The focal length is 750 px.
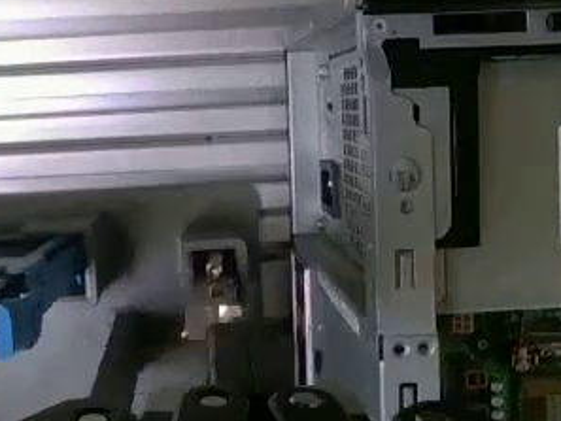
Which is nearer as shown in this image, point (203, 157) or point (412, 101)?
point (412, 101)

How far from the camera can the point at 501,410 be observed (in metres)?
0.393

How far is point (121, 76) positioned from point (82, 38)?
0.090 ft

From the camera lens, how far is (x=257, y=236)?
1.258 feet

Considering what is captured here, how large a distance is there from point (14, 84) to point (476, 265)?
0.242 metres

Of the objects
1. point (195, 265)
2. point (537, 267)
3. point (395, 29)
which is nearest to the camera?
point (395, 29)

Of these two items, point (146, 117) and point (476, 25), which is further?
point (146, 117)

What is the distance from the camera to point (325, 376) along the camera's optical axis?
30.8 centimetres

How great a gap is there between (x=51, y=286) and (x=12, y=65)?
0.452 ft

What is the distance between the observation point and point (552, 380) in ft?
1.299

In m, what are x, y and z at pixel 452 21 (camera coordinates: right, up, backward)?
(0.048, 0.054, -0.214)

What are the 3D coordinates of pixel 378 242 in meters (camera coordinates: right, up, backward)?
(0.027, -0.009, -0.215)

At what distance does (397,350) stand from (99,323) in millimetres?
200

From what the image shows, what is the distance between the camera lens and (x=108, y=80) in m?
0.364

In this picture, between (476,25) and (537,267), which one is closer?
(476,25)

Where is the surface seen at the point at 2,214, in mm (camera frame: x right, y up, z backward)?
(-141, -2, -367)

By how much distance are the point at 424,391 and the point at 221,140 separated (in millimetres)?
190

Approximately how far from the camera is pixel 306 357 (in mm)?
352

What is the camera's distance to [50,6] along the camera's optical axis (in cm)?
35.6

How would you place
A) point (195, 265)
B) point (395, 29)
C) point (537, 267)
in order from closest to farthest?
point (395, 29), point (537, 267), point (195, 265)

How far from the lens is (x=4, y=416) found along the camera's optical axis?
0.373 meters

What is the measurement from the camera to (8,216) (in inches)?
14.45

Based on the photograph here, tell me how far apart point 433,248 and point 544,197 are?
4.3cm
